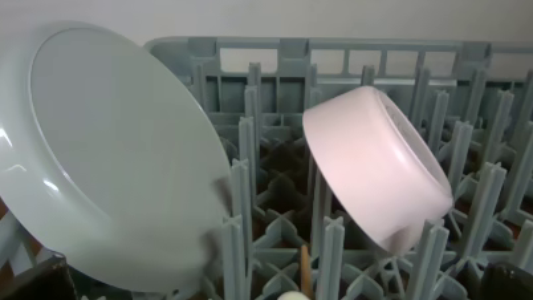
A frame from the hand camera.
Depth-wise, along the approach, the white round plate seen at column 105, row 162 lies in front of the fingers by 4.7 inches.
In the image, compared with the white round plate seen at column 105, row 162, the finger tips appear lower.
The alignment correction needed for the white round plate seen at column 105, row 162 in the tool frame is 3.5 inches left and 1.5 inches down.
